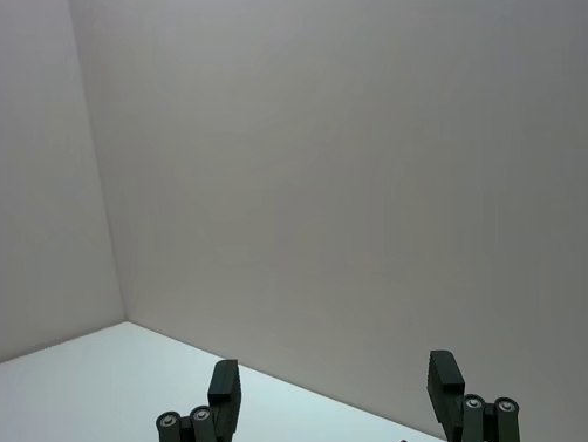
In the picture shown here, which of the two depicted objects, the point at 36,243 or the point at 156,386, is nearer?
the point at 156,386

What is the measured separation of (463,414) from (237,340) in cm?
57.0

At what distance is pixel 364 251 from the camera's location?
0.481 meters

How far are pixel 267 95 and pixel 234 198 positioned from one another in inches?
5.82

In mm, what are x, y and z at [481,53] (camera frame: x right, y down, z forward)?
(150, -134, 361)

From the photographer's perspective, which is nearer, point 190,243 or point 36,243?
point 190,243

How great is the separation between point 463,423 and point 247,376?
20.99 inches

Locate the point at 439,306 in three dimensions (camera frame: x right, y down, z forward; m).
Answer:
(0.139, 0.082, 0.431)

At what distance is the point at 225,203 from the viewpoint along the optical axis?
0.635 meters

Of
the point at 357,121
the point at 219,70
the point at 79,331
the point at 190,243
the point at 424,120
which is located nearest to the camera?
the point at 424,120

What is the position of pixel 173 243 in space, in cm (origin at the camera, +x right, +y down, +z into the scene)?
(-19.2, 3.6, 75.3)

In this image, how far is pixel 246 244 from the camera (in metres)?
0.618

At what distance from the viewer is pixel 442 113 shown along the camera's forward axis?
39.4cm

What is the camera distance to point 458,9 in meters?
0.367

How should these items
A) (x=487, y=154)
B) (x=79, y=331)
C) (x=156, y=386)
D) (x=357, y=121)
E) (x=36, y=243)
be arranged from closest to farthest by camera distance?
(x=487, y=154)
(x=357, y=121)
(x=156, y=386)
(x=36, y=243)
(x=79, y=331)

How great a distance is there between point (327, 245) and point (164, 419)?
38.6cm

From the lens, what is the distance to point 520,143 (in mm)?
352

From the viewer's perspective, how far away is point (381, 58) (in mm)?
426

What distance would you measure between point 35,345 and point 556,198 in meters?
0.855

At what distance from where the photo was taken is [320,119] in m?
0.490

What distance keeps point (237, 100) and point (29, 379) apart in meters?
0.529

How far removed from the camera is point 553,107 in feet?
1.086

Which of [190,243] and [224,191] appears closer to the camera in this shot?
[224,191]
